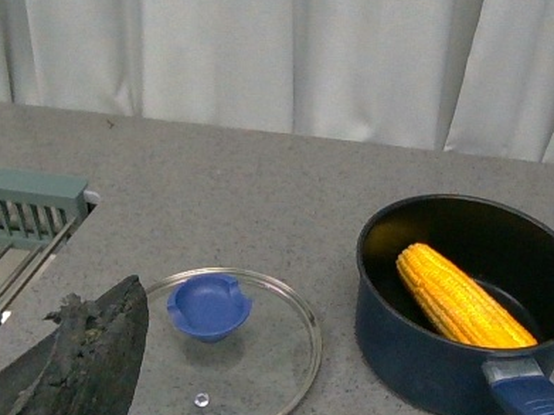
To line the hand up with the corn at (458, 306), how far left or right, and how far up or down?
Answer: right 8.4 centimetres, down 20.4 centimetres
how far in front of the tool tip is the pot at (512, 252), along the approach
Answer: 30.8 centimetres
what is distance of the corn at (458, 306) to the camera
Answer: 40.3 centimetres
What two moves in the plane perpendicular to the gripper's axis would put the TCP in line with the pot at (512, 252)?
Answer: right 14.7 centimetres, down 21.3 centimetres
